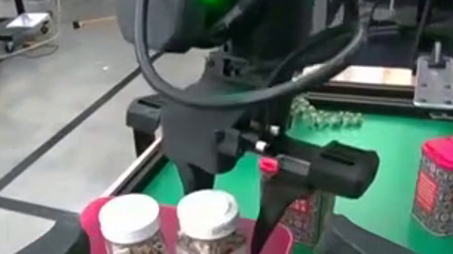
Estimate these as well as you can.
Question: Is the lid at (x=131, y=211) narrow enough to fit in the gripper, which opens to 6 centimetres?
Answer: Yes

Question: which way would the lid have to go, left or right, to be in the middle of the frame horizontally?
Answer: Right

